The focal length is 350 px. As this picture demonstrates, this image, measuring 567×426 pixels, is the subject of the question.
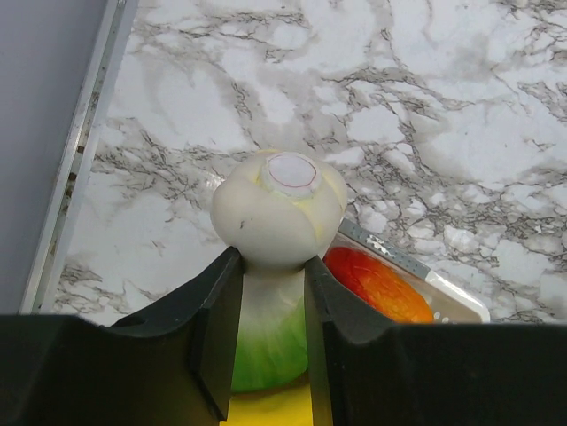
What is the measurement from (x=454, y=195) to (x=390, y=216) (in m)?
0.070

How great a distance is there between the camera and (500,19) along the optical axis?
0.357 metres

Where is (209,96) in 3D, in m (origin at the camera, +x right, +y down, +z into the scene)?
(-0.077, -0.122, 0.349)

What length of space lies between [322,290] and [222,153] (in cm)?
27.2

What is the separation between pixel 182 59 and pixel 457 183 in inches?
12.16

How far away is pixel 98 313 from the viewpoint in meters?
0.347

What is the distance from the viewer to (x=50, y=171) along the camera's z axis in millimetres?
364

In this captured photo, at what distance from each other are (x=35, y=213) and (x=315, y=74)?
1.072 feet

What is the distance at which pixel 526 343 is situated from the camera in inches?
1.34

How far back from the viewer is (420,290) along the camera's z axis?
0.301 metres

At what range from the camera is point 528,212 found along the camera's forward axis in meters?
0.358

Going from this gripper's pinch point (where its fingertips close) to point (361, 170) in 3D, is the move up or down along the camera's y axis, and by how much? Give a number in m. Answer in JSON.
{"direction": "up", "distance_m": 0.066}

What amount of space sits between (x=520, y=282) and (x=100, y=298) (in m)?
0.432

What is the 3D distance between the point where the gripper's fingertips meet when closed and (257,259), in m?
0.010

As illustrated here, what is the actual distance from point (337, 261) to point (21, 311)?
0.336 metres

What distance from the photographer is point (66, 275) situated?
1.137 feet

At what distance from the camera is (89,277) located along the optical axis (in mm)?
347

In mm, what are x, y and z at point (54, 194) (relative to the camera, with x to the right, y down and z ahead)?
(-243, -24, 361)

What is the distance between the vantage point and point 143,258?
348mm

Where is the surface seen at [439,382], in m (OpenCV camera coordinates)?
(0.014, 0.015, 0.031)

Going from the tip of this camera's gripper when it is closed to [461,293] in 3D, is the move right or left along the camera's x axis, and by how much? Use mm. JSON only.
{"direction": "right", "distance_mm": 147}

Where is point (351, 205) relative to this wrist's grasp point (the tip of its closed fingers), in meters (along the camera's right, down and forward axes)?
(0.073, -0.031, 0.204)
